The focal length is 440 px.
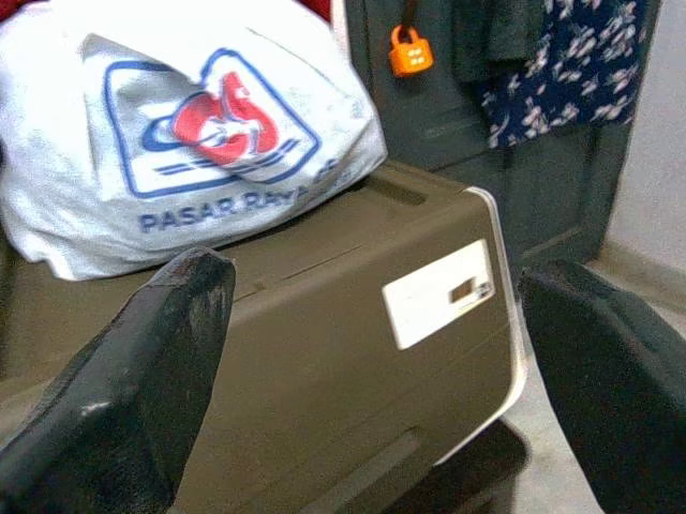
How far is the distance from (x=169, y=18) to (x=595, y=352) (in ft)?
1.136

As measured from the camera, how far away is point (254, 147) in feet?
1.059

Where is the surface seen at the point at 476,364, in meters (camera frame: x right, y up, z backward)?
(0.113, -0.095, -0.371)

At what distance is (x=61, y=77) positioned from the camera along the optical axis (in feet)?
0.987

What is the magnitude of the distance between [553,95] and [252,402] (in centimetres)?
90.9

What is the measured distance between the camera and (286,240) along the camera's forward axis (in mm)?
370

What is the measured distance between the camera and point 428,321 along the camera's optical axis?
13.11 inches

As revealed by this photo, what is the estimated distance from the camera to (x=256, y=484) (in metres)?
0.279

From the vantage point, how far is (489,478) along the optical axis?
0.453 meters

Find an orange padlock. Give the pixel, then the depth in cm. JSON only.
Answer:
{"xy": [408, 51], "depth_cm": 72.4}

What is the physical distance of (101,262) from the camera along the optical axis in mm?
336

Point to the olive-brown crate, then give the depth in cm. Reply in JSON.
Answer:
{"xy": [354, 342], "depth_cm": 30.2}

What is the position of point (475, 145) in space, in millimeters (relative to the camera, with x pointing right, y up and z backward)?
(280, 233, -925)

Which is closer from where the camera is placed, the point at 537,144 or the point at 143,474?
the point at 143,474

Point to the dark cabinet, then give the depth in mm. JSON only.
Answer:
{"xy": [450, 138], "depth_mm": 887}

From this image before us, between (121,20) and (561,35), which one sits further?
(561,35)

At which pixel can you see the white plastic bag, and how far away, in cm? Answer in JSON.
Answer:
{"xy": [182, 138], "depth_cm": 31.5}

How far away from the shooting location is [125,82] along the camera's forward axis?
300 millimetres

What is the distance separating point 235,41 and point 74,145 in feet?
0.462

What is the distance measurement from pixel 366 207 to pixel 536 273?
0.309 m

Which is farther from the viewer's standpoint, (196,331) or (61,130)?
(61,130)
